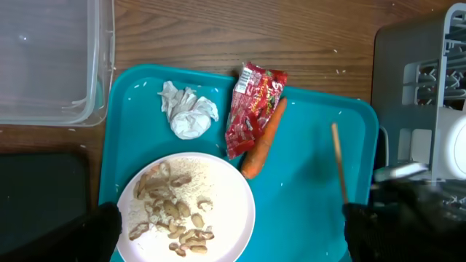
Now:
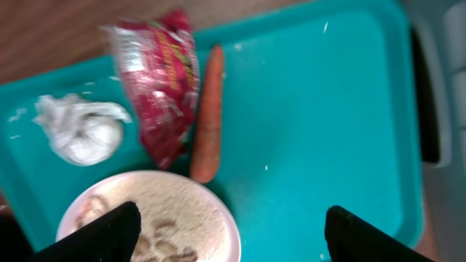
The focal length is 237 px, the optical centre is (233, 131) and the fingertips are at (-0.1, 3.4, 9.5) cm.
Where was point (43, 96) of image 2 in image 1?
[169, 81]
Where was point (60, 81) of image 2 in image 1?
[183, 77]
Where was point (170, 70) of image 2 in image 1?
[257, 100]
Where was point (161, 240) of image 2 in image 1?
[197, 213]
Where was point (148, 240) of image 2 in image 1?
[190, 210]
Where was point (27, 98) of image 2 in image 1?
[153, 77]
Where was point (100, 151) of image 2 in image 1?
[195, 132]
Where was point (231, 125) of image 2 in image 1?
[273, 147]
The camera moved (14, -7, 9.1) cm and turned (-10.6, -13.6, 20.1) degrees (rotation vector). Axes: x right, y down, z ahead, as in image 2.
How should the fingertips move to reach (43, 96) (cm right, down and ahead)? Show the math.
Match in image 1: (169, 81)
Lens distortion: small
With the camera's turn undone = (169, 81) rotated by (10.6, 13.6, -20.1) degrees = (203, 53)
Disparity in x = 203 − 43 = 160 px
Pixels from centre = 203 − 233 = -30 px
Depth = (focal length × move right − pixels from centre × move ahead) / disparity = (237 × 14 − (-30) × 9.1) / 160 = (3318 − (-273)) / 160 = 3591 / 160 = 22.4 cm
Right of the camera ≈ -18.2 cm
Down from the camera ≈ -3.4 cm
From the fingertips = (right, down, depth) − fingertips = (-18.2, -3.4, 22.4) − (-0.1, 3.4, 9.5) = (-18.1, -6.8, 12.9) cm
Between the fingers? no
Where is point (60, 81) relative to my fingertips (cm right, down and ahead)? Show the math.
Match in image 1: (183, 77)
Lens distortion: small
With the camera's turn undone = (183, 77) rotated by (10.6, 13.6, -20.1) degrees = (214, 43)
Disparity in x = 214 − 60 = 154 px
Pixels from centre = 214 − 233 = -19 px
Depth = (focal length × move right − pixels from centre × move ahead) / disparity = (237 × 14 − (-19) × 9.1) / 154 = (3318 − (-172.9)) / 154 = 3490.9 / 154 = 22.7 cm
Right of the camera = (x − centre x) × depth / focal length = (60 − 233) × 22.7 / 237 = -16.6 cm
Down from the camera = (y − centre y) × depth / focal length = (81 − 131) × 22.7 / 237 = -4.8 cm
From the fingertips = (right, down, depth) − fingertips = (-16.6, -4.8, 22.7) − (-0.1, 3.4, 9.5) = (-16.5, -8.2, 13.2) cm
Between the fingers? no
